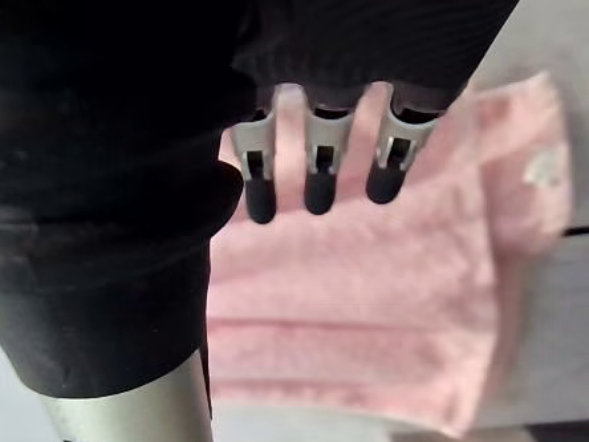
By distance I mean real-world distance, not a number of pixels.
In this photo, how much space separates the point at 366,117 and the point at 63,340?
0.955 feet

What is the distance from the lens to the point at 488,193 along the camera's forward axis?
1.224ft

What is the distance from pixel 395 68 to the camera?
8.3 centimetres

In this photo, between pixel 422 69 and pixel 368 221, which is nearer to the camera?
pixel 422 69

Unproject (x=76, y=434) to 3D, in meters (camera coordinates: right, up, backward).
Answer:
(-0.041, -0.040, -0.072)

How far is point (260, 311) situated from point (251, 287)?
0.02 m

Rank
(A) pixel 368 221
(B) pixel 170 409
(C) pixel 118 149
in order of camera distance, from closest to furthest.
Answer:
(C) pixel 118 149, (B) pixel 170 409, (A) pixel 368 221

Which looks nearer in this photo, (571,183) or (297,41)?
(297,41)

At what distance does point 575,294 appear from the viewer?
0.41 m

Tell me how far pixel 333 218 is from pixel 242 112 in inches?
11.22

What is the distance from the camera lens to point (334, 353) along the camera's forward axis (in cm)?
37.0

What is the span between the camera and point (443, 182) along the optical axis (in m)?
0.35

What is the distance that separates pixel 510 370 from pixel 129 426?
47.6 centimetres

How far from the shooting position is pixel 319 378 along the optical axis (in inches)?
14.86

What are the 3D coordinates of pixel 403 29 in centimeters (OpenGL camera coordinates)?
(2.0, 3.4, -7.6)

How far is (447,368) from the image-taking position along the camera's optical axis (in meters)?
0.38

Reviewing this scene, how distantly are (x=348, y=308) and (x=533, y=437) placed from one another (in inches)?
10.02

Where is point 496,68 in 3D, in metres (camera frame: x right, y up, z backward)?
(0.178, 0.133, -0.368)

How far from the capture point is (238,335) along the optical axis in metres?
0.37

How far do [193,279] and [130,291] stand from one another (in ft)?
0.04

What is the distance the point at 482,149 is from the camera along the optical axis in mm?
368

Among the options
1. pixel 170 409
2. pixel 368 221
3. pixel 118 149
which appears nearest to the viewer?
pixel 118 149

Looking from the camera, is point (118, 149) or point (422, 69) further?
point (422, 69)
